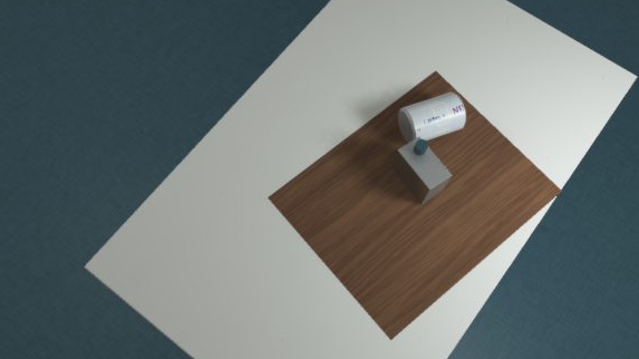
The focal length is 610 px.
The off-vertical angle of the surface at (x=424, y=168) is 90 deg.
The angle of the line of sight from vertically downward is 23 deg.
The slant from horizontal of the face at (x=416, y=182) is 89 deg.
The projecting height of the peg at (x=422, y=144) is 0.021m.
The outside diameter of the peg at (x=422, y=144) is 0.023m.
